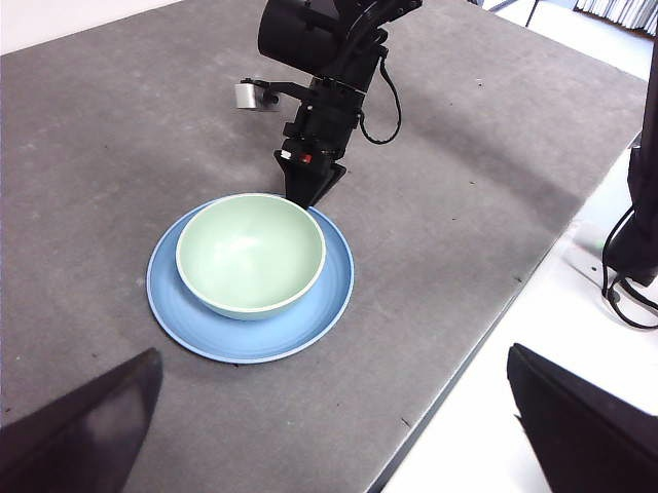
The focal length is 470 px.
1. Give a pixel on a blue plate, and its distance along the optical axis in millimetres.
(332, 293), 477 millimetres
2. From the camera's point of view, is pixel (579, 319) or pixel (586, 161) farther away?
pixel (586, 161)
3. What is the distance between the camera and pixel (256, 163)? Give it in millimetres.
607
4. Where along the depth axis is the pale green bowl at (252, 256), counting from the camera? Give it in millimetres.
500
